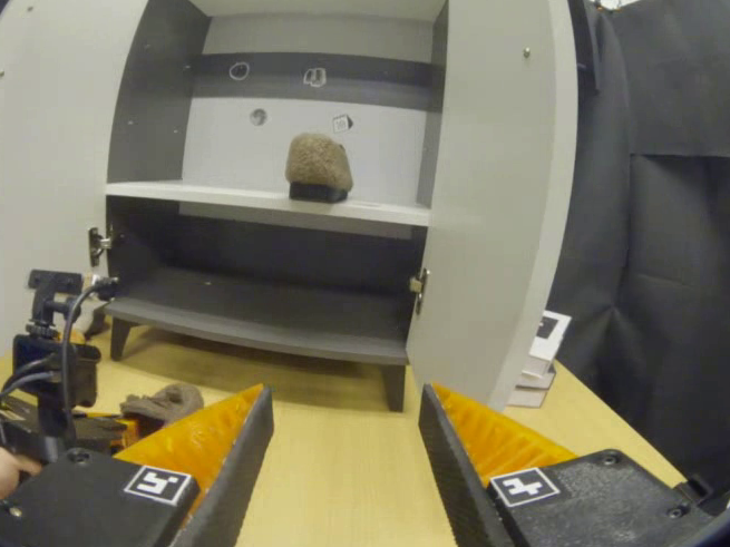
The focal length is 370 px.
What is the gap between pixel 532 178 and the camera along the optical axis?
0.600 ft

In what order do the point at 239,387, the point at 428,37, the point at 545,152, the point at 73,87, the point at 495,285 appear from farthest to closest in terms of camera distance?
1. the point at 428,37
2. the point at 239,387
3. the point at 73,87
4. the point at 495,285
5. the point at 545,152

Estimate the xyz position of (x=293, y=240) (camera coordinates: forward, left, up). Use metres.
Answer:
(0.658, 0.133, 0.070)

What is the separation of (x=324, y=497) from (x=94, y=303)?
1.356 ft

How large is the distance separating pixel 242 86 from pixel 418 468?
0.804m

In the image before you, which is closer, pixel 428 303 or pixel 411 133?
pixel 428 303

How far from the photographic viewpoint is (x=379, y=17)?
55.7 centimetres

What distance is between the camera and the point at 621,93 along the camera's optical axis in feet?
2.627

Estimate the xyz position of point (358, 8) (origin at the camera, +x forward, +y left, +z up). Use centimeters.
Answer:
(52.4, 0.3, 59.3)

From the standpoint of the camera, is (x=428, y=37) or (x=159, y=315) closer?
(x=159, y=315)

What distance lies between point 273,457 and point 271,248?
43.3 centimetres

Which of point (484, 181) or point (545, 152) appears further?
point (484, 181)

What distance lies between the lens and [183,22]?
1.510ft

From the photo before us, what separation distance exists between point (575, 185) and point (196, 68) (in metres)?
1.064

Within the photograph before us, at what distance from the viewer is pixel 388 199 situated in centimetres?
68.0

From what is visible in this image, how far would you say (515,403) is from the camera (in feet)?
1.712

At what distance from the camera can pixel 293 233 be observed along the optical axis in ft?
2.149

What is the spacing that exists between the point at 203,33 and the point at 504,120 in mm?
726

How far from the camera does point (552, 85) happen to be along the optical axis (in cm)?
15.1

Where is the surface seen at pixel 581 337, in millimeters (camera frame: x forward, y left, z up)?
(1042, -735, -256)

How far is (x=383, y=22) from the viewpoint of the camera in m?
0.564

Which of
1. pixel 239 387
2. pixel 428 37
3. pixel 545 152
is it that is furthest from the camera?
pixel 428 37

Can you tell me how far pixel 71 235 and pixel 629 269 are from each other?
1.369 m
